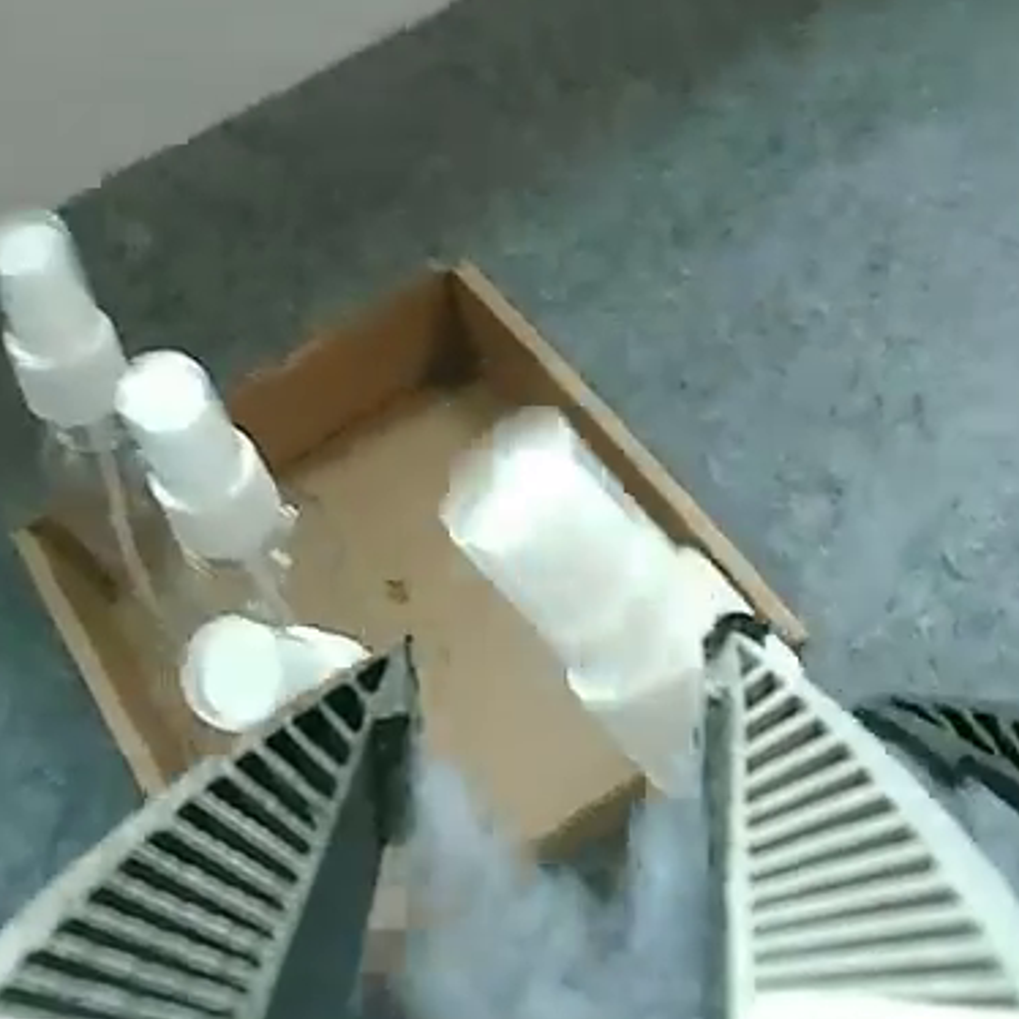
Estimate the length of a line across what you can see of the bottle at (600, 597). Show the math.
Actual size ≈ 1.9 cm
Opposite edges: (548, 646), (666, 537)
Size in pixels = √((666 − 548)² + (646 − 537)²) = 161 px
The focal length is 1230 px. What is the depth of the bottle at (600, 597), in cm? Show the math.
Depth = focal length × actual size / size in pixels = 1230 × 1.9 / 161 = 14.5 cm
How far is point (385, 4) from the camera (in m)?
0.47
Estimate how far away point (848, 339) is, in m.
0.38
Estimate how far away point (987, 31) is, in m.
0.44
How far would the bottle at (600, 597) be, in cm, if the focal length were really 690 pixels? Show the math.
Depth = focal length × actual size / size in pixels = 690 × 1.9 / 161 = 8.1 cm
